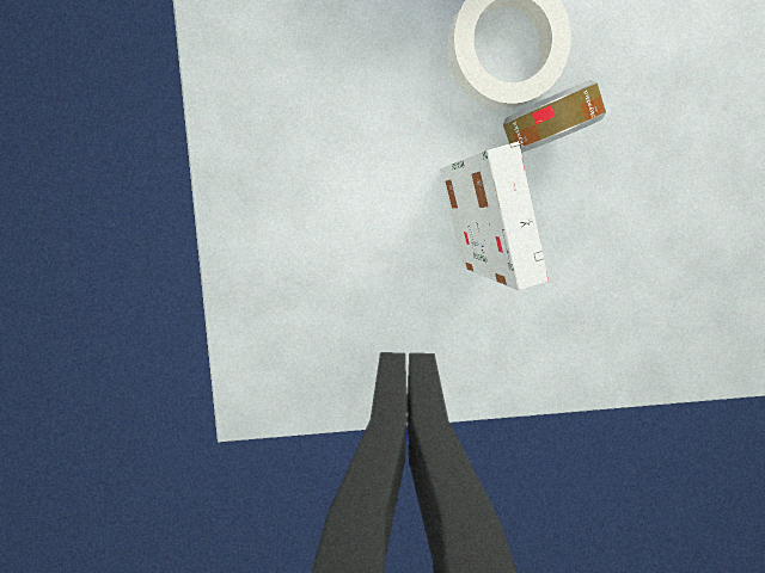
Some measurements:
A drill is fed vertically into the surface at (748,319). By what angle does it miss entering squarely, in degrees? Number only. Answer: 0
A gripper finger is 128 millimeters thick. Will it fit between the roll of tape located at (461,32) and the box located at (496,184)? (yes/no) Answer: no
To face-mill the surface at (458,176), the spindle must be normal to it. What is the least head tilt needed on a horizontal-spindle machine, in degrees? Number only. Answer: 0
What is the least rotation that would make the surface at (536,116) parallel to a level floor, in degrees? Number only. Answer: 45
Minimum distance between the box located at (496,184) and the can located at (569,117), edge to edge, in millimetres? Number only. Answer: 38
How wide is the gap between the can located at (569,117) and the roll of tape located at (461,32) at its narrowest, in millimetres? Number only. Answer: 7
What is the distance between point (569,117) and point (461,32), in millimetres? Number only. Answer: 129
